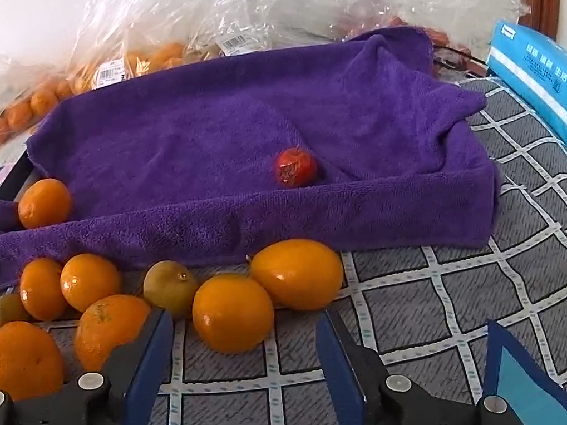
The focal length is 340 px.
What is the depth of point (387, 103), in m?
0.242
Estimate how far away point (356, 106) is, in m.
0.252
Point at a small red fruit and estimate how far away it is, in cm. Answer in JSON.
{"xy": [295, 168], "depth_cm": 18.9}
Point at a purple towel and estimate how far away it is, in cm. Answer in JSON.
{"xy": [237, 129], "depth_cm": 25.5}
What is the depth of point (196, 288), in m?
0.150
